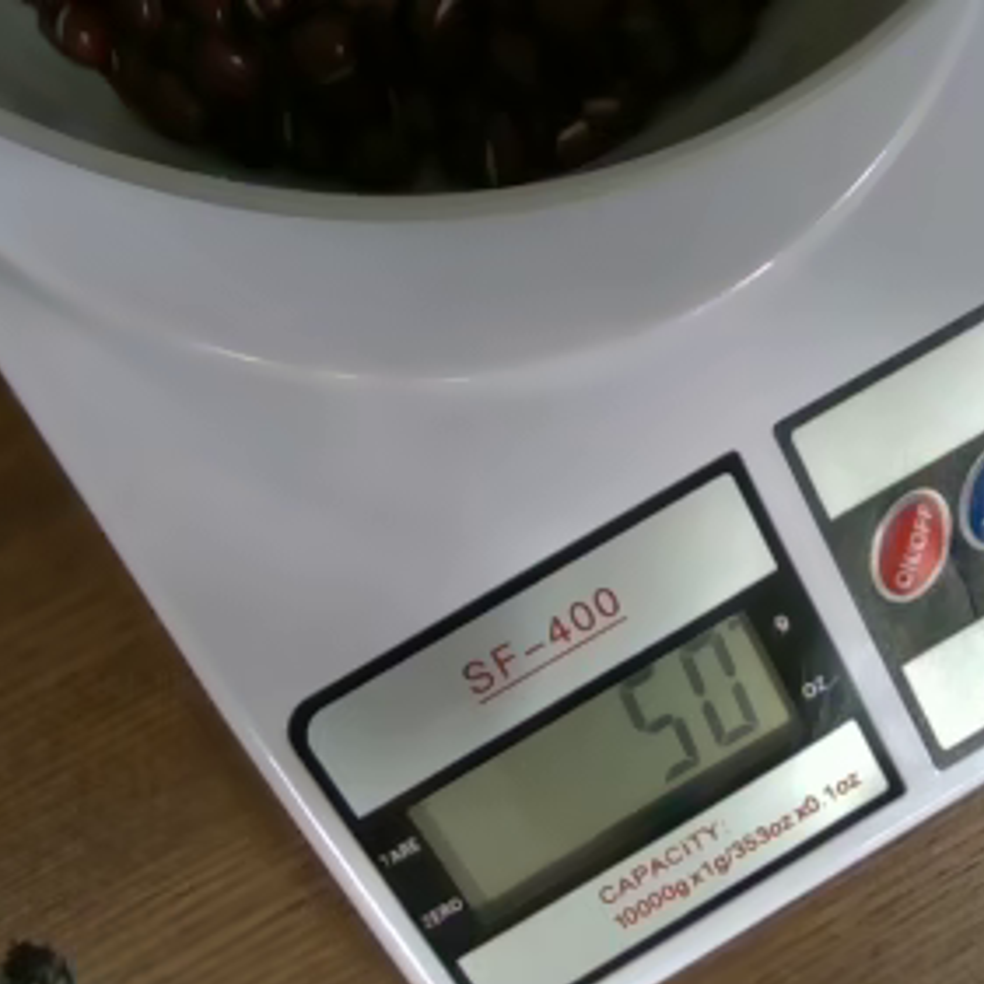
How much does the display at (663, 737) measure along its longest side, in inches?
My estimate is 2.0 inches.
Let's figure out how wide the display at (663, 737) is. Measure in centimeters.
It's about 1.9 centimeters across.
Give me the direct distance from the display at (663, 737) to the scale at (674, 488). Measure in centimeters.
Around 3.4 centimeters.
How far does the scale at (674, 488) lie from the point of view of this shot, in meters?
The camera is 0.148 meters from the scale at (674, 488).
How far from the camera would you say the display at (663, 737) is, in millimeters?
Roughly 155 millimeters from the viewpoint.
